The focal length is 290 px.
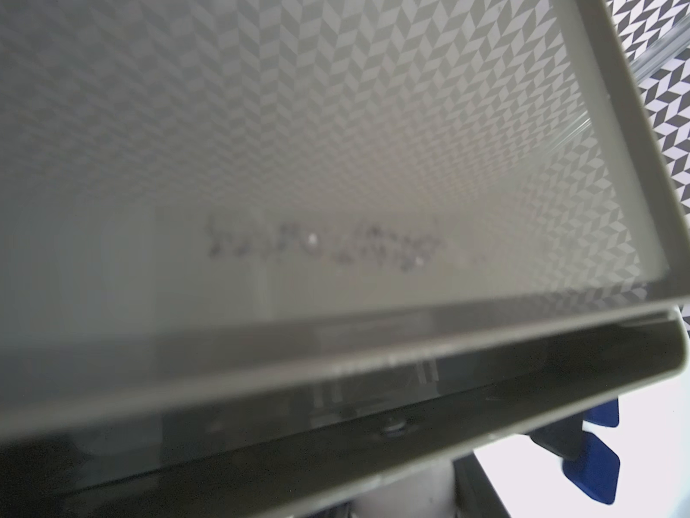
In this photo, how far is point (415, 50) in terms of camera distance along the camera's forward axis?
7.5 centimetres

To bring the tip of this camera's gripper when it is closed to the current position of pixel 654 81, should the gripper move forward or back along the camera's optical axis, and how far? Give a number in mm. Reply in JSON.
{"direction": "forward", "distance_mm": 419}

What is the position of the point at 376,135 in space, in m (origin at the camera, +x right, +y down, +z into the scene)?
(0.008, -0.026, 0.066)

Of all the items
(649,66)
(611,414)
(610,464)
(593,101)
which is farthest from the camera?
(649,66)

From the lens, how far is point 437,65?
0.249ft

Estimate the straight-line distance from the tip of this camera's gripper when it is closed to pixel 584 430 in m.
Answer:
0.377

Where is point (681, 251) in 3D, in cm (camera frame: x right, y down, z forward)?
(10.4, -0.3, 7.5)

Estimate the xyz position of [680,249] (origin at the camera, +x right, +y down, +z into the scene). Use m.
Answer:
(0.104, -0.003, 0.075)

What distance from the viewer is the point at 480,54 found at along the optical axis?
0.081m

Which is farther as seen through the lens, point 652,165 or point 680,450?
point 680,450

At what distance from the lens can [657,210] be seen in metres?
0.081

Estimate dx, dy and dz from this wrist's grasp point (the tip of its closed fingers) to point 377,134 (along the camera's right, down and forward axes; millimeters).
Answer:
(-7, -82, -25)

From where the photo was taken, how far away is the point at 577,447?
26.8cm

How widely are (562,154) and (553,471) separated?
1.159 ft

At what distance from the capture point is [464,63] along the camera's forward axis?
0.079 meters

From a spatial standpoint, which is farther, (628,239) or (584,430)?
(584,430)

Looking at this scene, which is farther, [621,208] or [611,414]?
[611,414]

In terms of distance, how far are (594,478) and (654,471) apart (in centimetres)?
15.8

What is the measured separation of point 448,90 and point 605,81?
2.80 inches

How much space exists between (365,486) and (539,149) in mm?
93

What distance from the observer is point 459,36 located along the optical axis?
8.0 centimetres

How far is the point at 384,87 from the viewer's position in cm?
7.0

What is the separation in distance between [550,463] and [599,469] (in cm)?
5.3

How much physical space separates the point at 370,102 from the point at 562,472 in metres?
0.405

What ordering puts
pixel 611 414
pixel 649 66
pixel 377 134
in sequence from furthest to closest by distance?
1. pixel 649 66
2. pixel 611 414
3. pixel 377 134

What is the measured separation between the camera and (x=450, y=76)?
7.6 centimetres

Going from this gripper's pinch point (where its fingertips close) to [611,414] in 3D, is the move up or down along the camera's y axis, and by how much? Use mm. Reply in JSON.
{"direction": "down", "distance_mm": 117}
